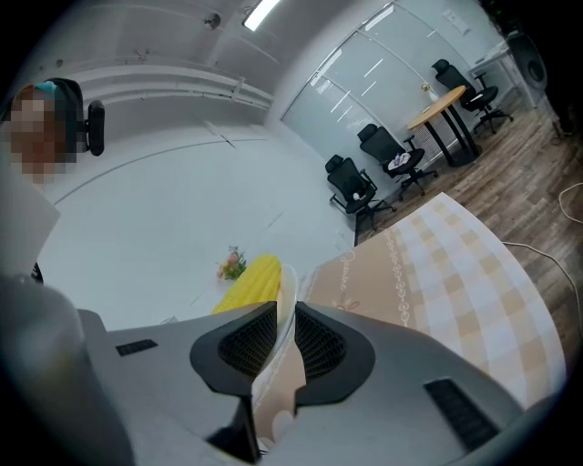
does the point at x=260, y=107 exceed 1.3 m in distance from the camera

yes

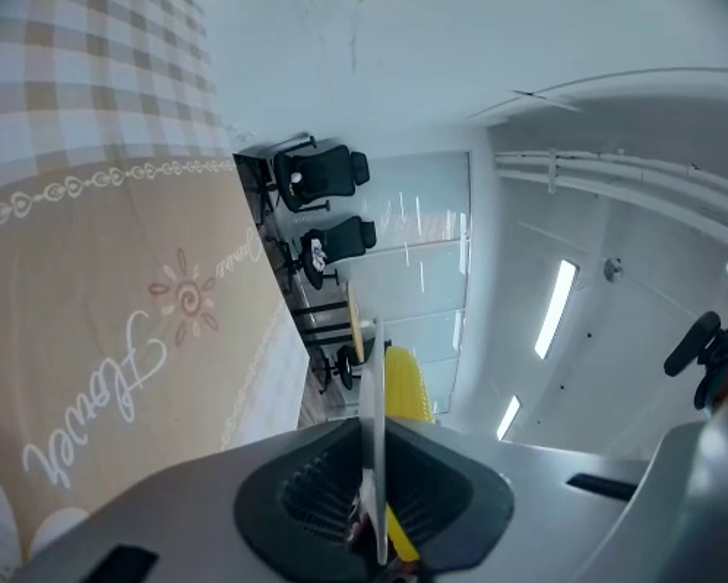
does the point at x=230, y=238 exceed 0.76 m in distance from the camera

no

